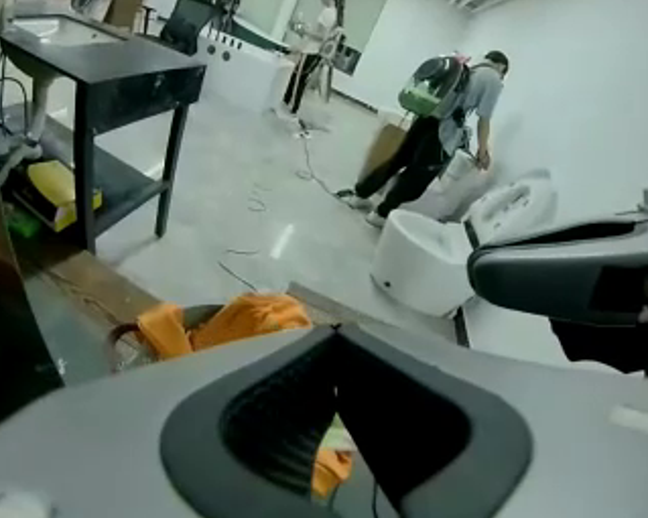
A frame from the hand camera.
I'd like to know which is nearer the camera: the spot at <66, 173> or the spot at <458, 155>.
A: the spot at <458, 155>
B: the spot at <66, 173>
B
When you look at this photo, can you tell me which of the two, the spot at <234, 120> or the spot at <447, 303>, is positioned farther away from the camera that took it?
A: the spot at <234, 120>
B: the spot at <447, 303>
A
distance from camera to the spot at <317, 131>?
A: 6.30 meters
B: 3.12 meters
B
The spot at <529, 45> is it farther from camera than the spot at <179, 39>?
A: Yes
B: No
B
